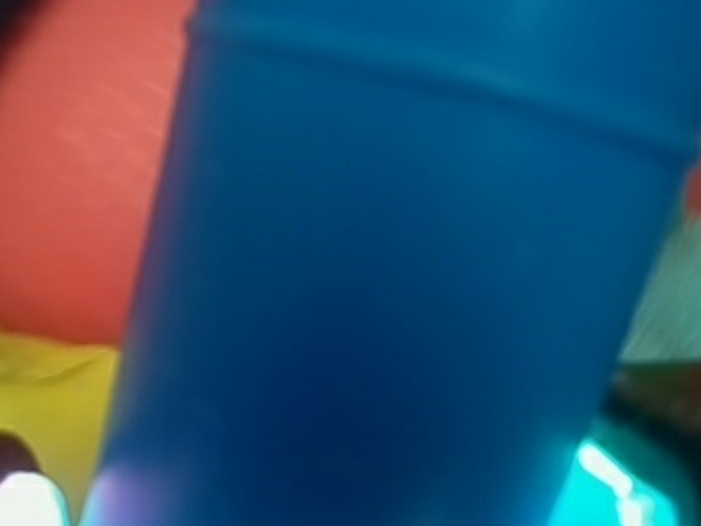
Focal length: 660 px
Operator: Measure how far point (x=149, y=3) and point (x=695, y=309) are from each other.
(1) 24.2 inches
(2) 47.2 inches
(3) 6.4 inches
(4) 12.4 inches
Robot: (3) 6.4 inches
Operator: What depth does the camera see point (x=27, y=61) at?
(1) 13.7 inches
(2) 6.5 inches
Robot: (2) 6.5 inches
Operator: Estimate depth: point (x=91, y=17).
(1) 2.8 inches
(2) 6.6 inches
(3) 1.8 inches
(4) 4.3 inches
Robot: (2) 6.6 inches
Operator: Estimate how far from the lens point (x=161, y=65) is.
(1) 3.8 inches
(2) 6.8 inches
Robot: (2) 6.8 inches
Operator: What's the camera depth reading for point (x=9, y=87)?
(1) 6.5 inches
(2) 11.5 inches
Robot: (1) 6.5 inches
